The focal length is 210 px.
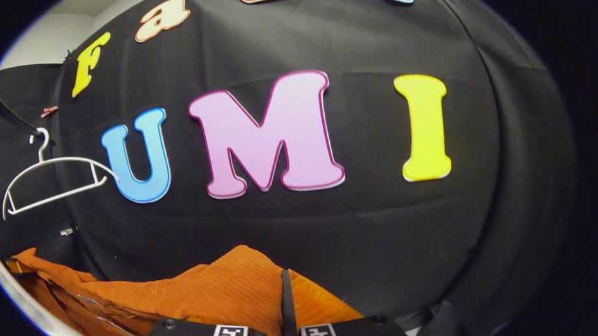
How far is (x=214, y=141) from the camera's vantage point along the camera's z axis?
0.465 metres

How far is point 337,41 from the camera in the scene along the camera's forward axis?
407 millimetres

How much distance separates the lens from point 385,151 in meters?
0.444

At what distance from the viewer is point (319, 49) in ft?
1.359

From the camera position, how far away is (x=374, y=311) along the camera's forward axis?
0.561m

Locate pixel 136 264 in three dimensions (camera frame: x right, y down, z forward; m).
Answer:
(-0.700, 0.482, 0.592)

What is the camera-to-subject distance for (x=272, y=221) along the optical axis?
1.624ft

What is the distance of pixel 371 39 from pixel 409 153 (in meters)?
0.337

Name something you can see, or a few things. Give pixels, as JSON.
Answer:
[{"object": "hanger", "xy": [51, 182]}]

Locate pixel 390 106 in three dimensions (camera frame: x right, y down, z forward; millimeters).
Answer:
(216, -160, 425)

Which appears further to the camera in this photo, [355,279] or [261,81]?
[355,279]

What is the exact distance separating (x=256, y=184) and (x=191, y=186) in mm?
189

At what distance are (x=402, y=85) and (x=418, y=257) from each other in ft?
1.779

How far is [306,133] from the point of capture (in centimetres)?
44.7

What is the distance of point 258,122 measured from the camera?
45.0 cm

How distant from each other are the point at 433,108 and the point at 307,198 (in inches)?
16.30

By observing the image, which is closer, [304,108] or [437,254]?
[304,108]
